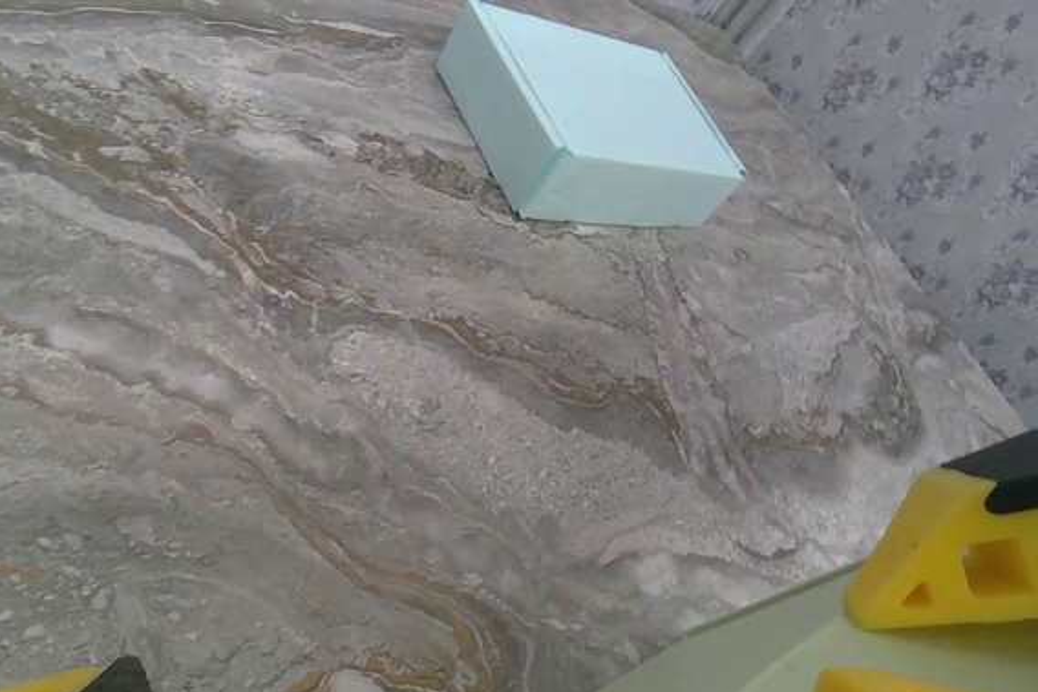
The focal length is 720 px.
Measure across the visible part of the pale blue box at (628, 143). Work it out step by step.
True span ≈ 17.1 cm
Endpoints: (452, 95), (744, 176)
Apparent span = sqrt((744 - 452)^2 + (176 - 95)^2) = 303 px
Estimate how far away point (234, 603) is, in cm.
19.6
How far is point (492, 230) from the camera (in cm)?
33.6
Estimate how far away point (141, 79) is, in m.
0.274
